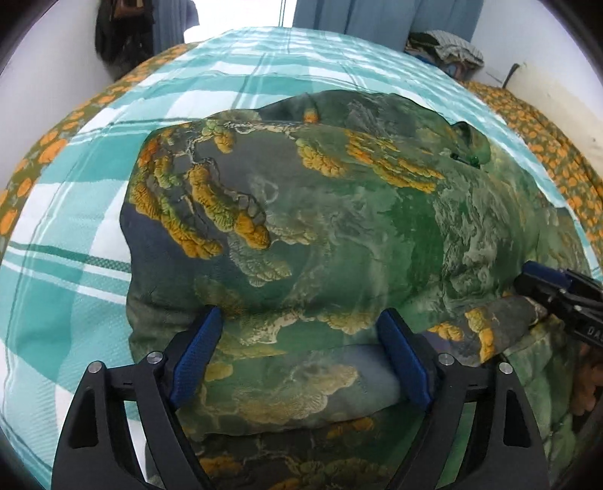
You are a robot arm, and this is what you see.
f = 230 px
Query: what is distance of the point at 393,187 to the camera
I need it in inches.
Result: 4in.
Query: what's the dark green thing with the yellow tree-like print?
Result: It looks like a folded piece of clothing.
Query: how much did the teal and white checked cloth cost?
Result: Can't tell from a photo.
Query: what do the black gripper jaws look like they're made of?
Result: They look like hard black plastic with blue pads on the inner faces.
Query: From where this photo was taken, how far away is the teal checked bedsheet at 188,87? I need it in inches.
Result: 10in.
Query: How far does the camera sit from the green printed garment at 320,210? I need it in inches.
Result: 4in.
